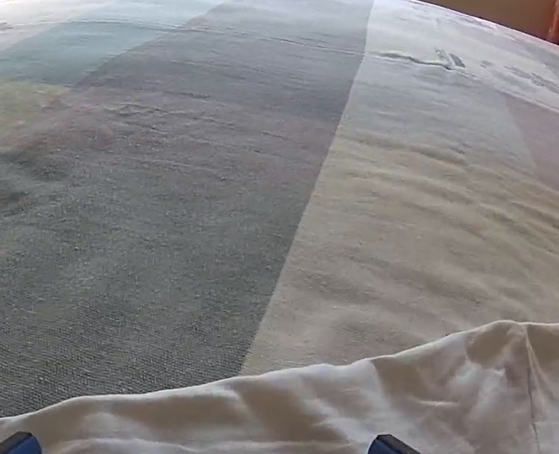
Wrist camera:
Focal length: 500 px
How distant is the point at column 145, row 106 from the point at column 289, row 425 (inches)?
Approx. 12.0 inches

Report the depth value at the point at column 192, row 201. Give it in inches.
Approx. 11.3 inches

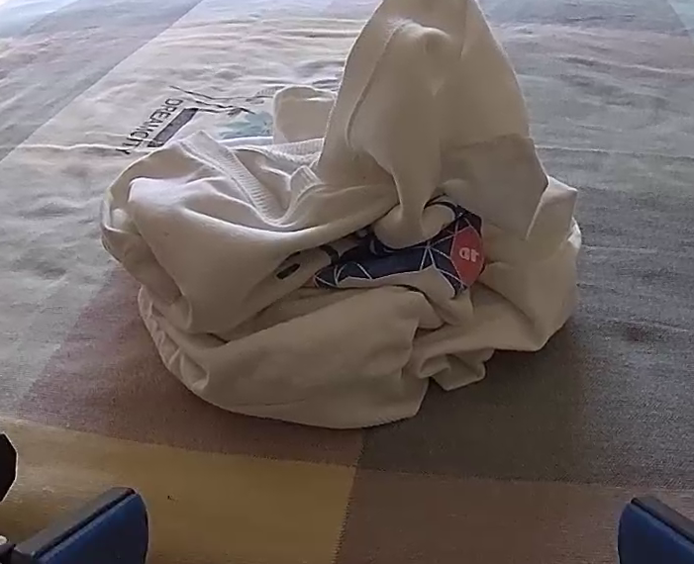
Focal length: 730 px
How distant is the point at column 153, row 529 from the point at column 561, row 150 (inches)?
Approx. 14.8 inches

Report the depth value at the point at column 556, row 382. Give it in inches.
Approx. 12.9 inches

